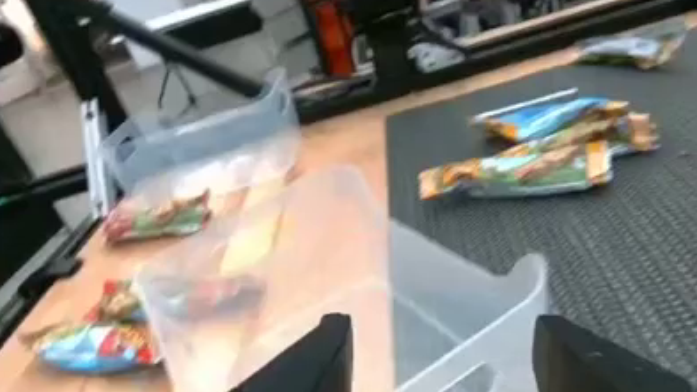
The distance between the camera and point column 628, row 87 comes out to 21 in.
In this photo, of point column 385, row 304 and point column 45, row 144, the one closer to the camera is point column 385, row 304.
Measured from the camera, point column 114, row 199 is 28 in away.
From the lens, point column 84, row 330 is about 16 in away.
Measured from the camera, point column 210, row 307 is 17 in away.
From the viewpoint of this photo, point column 506, row 376 is 8 in away.
The 3D distance between point column 114, row 199 and point column 385, row 304 comes to 18 in.
